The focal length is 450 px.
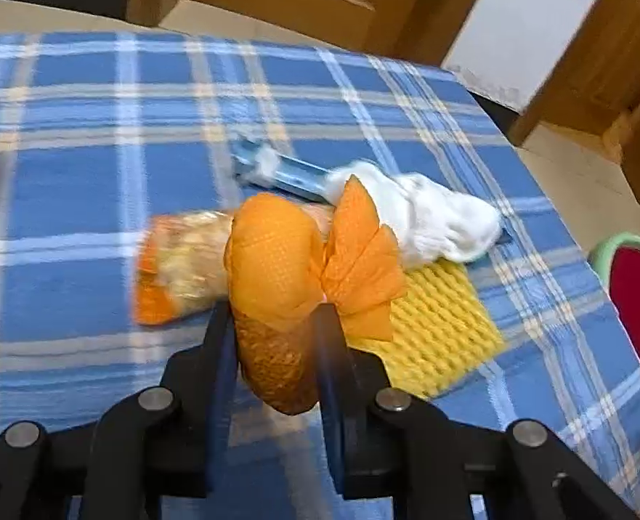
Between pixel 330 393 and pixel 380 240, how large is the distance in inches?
2.25

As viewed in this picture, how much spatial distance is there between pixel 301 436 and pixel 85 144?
0.168m

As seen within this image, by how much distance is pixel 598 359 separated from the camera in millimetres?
238

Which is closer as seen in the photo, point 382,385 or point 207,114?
point 382,385

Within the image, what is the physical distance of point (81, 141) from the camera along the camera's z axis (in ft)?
0.639

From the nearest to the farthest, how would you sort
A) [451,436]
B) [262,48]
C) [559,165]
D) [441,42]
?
1. [451,436]
2. [262,48]
3. [441,42]
4. [559,165]

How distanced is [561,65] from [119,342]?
1487 millimetres

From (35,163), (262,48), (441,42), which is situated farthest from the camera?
(441,42)

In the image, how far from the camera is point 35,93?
19.9cm

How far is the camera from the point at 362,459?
0.237ft

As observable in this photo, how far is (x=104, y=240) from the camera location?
17.4 centimetres

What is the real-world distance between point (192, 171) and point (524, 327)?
19.6 centimetres

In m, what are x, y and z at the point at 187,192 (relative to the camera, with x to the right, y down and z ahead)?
(-0.062, -0.031, 0.203)

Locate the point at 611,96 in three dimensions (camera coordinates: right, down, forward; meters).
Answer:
(1.394, -0.702, 1.672)

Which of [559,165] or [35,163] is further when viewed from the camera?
[559,165]

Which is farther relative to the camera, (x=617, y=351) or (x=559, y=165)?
(x=559, y=165)

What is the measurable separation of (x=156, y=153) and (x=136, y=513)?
189mm

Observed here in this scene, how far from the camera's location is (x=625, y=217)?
5.046ft

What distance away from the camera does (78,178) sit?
0.183 meters

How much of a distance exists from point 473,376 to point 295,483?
0.099 m

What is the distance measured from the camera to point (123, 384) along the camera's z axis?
0.478ft

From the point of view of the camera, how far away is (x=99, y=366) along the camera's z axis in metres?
0.146

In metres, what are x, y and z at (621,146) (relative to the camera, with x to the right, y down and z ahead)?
(1.624, -0.536, 1.930)
